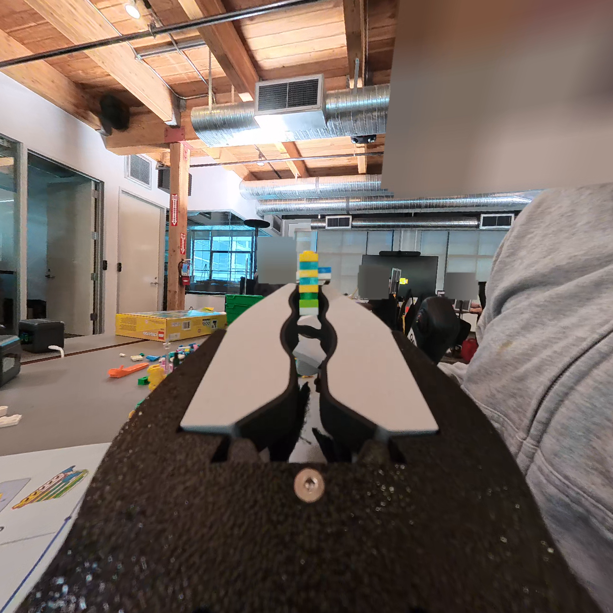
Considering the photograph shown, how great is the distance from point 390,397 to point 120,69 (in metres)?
4.22

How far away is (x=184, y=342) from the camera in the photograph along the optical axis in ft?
2.23

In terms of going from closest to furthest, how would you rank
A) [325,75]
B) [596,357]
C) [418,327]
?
1. [596,357]
2. [418,327]
3. [325,75]

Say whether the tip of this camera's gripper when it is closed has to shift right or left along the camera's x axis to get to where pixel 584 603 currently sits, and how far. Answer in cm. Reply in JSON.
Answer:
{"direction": "right", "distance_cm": 4.3}

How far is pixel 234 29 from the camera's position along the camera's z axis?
2526 mm

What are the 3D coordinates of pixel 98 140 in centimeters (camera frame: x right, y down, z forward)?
(-308.7, -246.1, 382.3)

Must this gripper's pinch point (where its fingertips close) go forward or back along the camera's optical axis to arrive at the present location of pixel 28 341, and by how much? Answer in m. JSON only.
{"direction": "forward", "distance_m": 0.359}

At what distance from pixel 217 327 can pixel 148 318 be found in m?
0.21

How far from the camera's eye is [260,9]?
6.097 feet

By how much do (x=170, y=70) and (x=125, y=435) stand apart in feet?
14.72

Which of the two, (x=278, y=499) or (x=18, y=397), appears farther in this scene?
(x=18, y=397)

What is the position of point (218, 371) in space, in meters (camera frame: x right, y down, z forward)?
(-0.027, 0.020, 0.078)

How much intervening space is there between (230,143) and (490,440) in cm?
382.3

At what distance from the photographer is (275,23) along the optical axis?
8.143 feet

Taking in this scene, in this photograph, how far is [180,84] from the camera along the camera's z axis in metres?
3.32

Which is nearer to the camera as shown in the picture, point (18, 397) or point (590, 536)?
point (590, 536)

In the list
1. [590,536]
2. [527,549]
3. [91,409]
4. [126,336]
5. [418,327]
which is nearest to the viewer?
[527,549]

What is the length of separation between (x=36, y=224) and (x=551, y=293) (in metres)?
5.63

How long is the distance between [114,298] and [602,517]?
524.3 centimetres

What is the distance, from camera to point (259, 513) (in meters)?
0.05

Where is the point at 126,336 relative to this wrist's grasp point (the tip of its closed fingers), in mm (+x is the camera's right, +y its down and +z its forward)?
(-494, 93, 561)

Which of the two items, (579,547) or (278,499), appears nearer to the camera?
(278,499)

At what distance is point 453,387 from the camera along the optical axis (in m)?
0.07

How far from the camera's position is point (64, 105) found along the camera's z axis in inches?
129.71

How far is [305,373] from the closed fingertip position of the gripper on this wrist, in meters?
0.18

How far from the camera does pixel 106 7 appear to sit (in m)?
2.44
